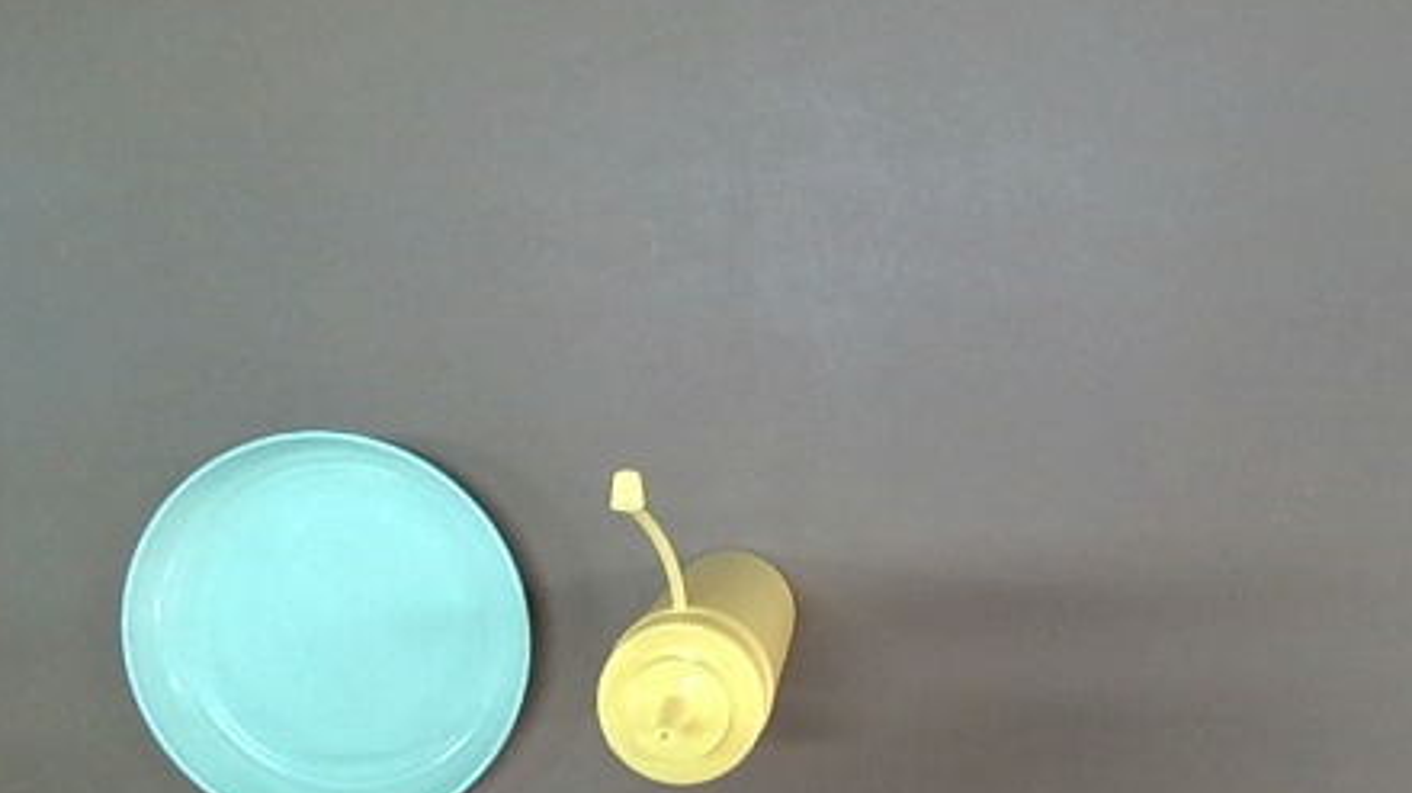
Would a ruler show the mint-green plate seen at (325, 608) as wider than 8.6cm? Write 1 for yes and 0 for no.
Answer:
1
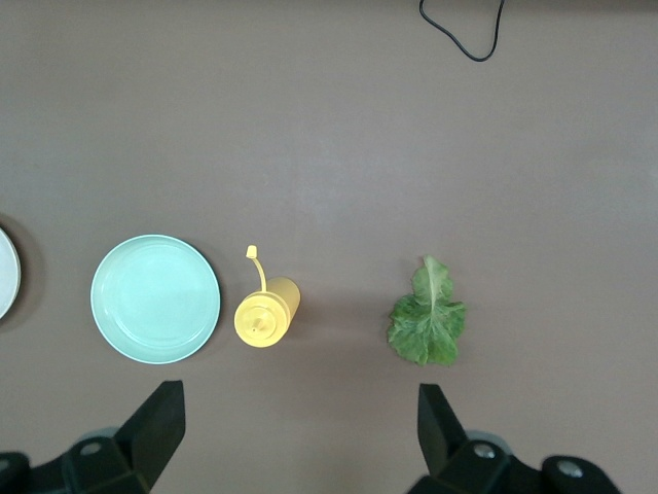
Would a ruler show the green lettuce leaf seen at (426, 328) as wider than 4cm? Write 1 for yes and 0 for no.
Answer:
1
